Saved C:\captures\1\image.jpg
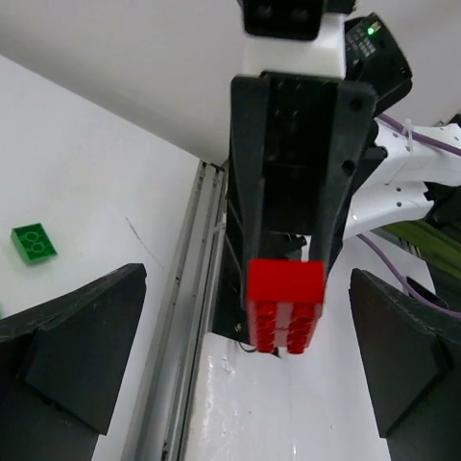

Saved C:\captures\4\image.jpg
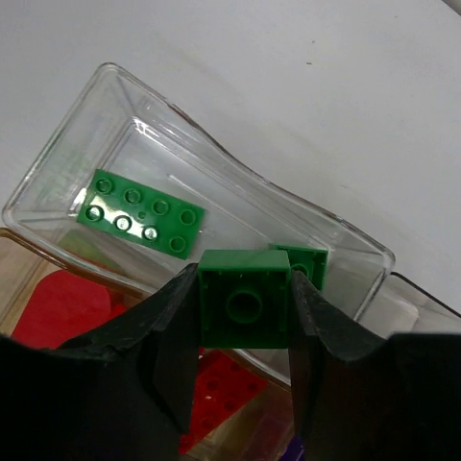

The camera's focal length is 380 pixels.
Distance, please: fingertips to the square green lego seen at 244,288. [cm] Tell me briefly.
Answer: Distance is 2 cm.
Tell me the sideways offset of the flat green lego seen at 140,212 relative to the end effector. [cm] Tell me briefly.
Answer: 6 cm to the left to line up with the flat green lego seen at 140,212.
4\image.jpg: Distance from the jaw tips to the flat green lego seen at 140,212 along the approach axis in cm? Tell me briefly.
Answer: 6 cm forward.
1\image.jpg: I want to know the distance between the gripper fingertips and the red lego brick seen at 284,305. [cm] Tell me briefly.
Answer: About 2 cm from the red lego brick seen at 284,305.
